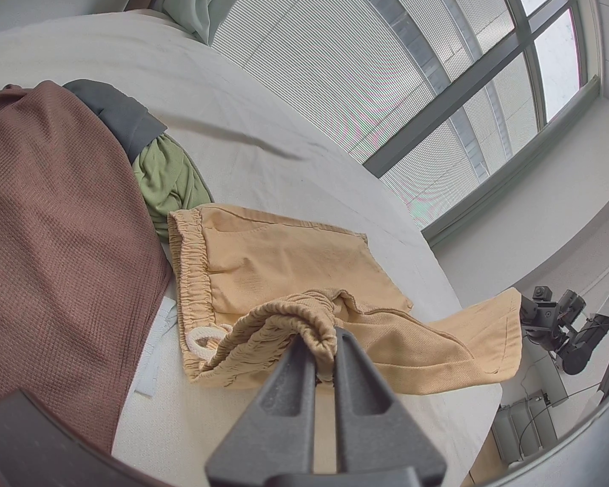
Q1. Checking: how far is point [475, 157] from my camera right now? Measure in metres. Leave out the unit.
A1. 1.356

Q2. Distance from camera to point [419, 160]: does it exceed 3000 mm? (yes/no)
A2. No

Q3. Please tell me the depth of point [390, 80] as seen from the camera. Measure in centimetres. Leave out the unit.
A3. 99.1

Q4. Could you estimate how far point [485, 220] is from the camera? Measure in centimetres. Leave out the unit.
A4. 159.7

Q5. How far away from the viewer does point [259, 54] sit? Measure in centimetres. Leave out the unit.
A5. 81.2

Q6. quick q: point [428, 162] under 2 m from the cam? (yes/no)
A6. Yes

